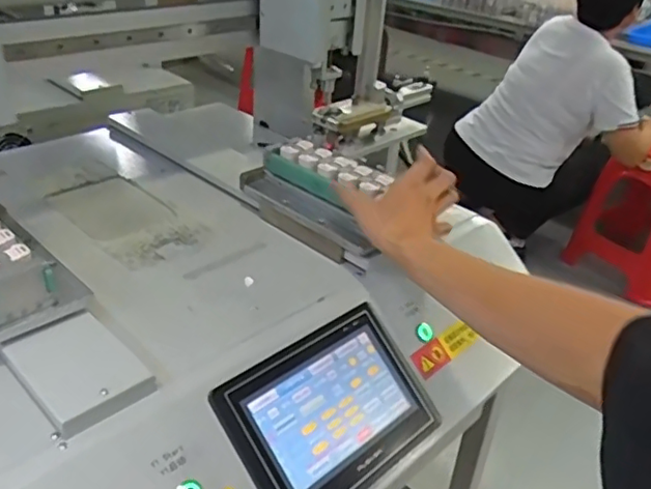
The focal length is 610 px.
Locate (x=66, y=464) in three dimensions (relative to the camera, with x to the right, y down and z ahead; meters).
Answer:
(-0.188, 0.160, 0.444)

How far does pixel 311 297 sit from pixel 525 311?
244 millimetres

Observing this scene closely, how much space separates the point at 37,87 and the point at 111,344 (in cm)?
71.2

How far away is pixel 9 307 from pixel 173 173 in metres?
0.393

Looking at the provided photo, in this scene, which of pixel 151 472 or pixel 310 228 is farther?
pixel 310 228

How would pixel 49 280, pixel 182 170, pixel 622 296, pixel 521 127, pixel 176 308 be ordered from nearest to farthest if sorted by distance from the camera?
pixel 49 280 < pixel 176 308 < pixel 182 170 < pixel 521 127 < pixel 622 296

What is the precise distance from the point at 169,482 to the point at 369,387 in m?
0.208

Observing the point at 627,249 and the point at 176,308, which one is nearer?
the point at 176,308

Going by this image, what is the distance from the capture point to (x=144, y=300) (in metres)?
0.611

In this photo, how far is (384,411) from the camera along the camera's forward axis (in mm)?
589

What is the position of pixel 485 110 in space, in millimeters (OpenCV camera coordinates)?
(555, -465, 2116)

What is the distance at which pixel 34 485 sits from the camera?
427mm

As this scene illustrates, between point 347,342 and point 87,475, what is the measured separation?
26.1 centimetres

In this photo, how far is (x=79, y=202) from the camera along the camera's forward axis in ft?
2.581

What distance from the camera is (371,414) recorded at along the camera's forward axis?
0.580 m

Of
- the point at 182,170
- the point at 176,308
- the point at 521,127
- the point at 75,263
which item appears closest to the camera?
the point at 176,308

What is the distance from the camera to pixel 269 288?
0.641 m

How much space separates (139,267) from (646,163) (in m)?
1.895

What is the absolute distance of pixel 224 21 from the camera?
0.782 metres

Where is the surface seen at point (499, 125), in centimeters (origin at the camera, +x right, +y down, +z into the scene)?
(59.1, -40.4, 207.6)

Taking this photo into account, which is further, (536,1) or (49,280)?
(536,1)

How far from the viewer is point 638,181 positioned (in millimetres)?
2083

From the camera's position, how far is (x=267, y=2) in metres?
0.785
